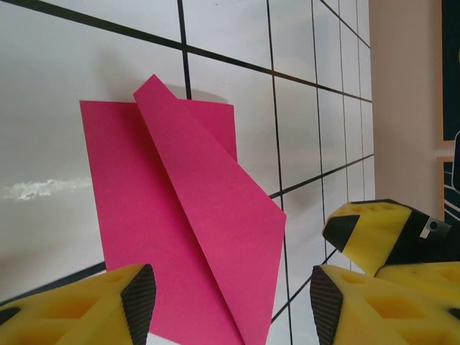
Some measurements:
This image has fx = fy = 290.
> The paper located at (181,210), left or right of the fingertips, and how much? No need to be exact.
For the paper located at (181,210): 1 inch left.
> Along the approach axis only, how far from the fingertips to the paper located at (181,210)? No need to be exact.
Around 2 inches forward.
